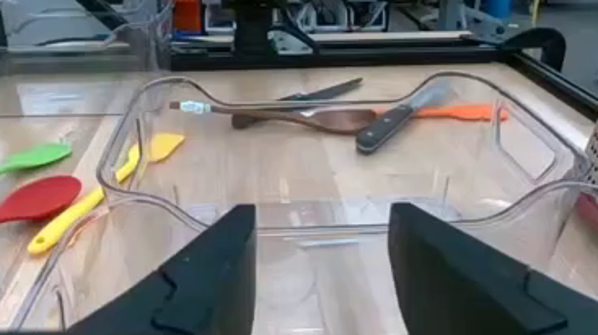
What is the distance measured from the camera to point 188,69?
2.395 feet

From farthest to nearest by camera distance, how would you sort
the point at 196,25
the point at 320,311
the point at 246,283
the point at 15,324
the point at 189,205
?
the point at 196,25 → the point at 189,205 → the point at 320,311 → the point at 15,324 → the point at 246,283

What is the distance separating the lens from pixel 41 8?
0.690 m

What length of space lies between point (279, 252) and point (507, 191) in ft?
0.696

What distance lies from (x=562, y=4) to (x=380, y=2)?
10.870 ft

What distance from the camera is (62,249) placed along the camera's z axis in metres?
0.354

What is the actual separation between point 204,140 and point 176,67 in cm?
23.6

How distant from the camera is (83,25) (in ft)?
2.295

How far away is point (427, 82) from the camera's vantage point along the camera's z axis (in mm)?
664

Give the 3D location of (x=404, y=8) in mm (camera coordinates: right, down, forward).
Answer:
(742, -1124, 3675)

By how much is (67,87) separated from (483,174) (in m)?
0.473

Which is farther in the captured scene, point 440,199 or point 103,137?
point 103,137

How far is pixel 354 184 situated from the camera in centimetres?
46.2

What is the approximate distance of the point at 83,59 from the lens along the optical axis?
0.596 m

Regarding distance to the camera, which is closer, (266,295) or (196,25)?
(266,295)

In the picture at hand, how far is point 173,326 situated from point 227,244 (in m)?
0.025

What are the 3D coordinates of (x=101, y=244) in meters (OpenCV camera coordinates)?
(-0.145, 0.056, 0.379)

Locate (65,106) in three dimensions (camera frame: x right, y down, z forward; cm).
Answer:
(-27.1, -7.1, 58.9)

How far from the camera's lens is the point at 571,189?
0.406 m

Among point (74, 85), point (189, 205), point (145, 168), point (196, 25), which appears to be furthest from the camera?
point (196, 25)

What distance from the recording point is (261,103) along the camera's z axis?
0.619 m

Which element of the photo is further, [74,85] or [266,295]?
[74,85]

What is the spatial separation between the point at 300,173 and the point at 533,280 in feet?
1.331
